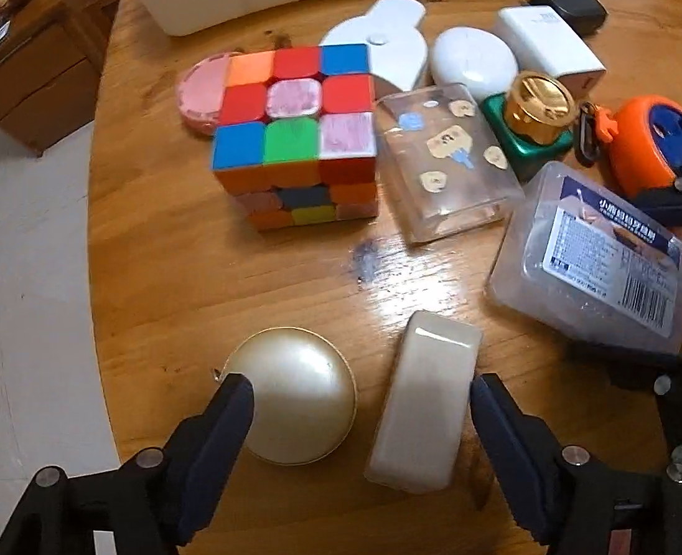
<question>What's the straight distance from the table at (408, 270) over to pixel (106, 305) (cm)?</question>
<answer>14.3 cm</answer>
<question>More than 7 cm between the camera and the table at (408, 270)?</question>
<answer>Yep</answer>
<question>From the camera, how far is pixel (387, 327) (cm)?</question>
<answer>15.1 cm</answer>
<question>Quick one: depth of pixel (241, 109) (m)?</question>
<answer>0.117 m</answer>
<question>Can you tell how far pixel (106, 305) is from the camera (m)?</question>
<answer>0.161 m</answer>
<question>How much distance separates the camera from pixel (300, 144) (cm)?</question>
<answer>11.2 cm</answer>
